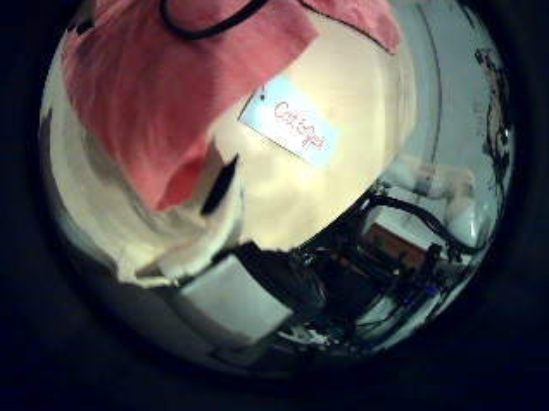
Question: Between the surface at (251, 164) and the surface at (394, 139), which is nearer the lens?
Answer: The surface at (394, 139) and the surface at (251, 164) differ in depth, and the closer of them is the surface at (251, 164).

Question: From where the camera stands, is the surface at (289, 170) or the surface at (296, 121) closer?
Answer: Of the surface at (289, 170) and the surface at (296, 121), the camera is closer to the surface at (296, 121).

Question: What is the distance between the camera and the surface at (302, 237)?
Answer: From where the picture was taken, the surface at (302, 237) is about 6.8 inches away.

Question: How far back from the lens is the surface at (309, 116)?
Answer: The surface at (309, 116) lies at roughly 3.1 inches from the camera.

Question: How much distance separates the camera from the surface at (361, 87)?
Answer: The surface at (361, 87) lies at roughly 3.3 inches from the camera.

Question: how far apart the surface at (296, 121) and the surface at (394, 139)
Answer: Taking depth into account, the surface at (296, 121) and the surface at (394, 139) are 11.3 inches apart.

